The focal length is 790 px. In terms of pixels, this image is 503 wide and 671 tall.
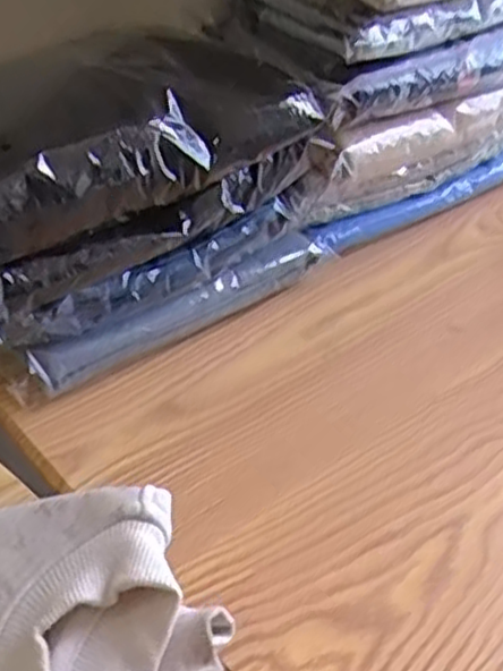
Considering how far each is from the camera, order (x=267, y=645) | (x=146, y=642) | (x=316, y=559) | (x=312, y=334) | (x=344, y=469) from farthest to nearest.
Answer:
(x=312, y=334) > (x=344, y=469) > (x=316, y=559) > (x=267, y=645) > (x=146, y=642)

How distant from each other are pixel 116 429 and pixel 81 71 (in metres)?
0.24

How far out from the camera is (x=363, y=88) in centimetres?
59.1

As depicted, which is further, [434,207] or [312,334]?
[434,207]

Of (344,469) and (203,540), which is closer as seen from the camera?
(203,540)

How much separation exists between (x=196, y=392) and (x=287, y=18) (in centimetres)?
29.2

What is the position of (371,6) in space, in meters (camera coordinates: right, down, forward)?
(0.083, -0.228, 0.565)

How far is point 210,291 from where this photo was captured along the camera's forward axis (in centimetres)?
59.5

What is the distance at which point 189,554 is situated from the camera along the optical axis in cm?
45.3

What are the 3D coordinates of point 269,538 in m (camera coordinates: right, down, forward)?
(0.010, 0.120, 0.463)

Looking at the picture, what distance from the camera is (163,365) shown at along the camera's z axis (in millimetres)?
598

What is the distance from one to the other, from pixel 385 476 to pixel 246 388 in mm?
119

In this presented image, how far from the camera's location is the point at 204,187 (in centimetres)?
53.4

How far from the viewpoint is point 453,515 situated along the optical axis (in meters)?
0.47

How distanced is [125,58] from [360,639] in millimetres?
410

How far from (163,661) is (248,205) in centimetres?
35.5

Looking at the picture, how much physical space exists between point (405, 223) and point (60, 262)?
0.34 metres

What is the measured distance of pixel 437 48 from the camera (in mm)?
636

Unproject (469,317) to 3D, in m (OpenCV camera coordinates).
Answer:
(0.169, -0.013, 0.619)

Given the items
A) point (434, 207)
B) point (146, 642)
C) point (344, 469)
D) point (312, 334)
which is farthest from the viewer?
point (434, 207)

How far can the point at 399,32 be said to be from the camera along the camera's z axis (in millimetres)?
585

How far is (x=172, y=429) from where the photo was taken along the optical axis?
52.9cm

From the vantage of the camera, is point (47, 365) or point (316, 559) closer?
point (316, 559)
